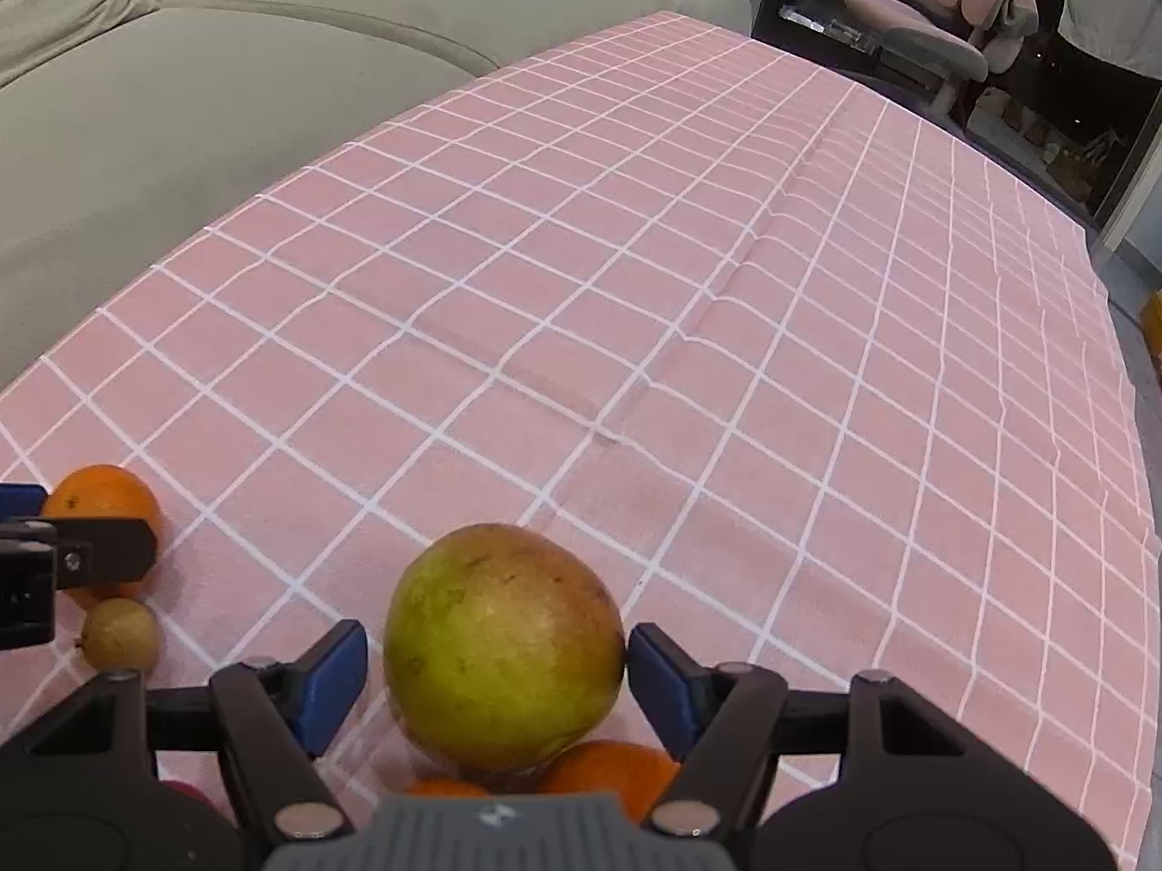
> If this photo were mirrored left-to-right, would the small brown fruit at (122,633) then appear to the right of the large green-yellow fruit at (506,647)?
yes
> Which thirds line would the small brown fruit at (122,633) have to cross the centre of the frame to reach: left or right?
right
